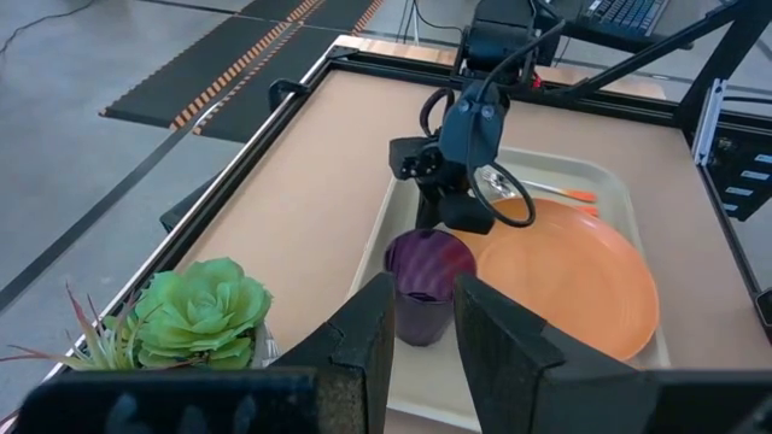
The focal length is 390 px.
How deep is the purple cup relative to the fingertips, in the gripper's pointing direction?
Options: 50.7 cm | 101.8 cm | 25.2 cm | 204.5 cm
25.2 cm
The purple cup, left or right of the fingertips, and how much?
Options: left by 2.6 cm | right by 2.6 cm
right by 2.6 cm
